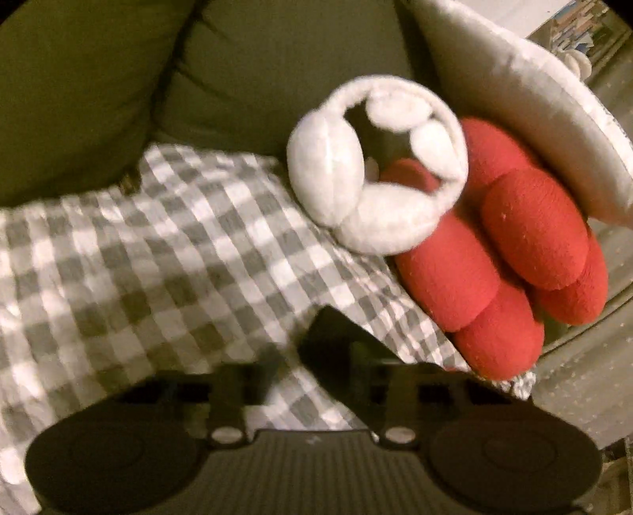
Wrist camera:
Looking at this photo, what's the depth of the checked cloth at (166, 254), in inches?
about 6.4 inches

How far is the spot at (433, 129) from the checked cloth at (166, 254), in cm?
about 22.3 centimeters

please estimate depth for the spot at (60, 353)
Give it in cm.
about 9.9 centimeters

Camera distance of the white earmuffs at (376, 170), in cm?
about 34.1 centimeters

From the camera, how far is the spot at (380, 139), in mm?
about 319 millimeters

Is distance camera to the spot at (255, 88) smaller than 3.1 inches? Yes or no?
no

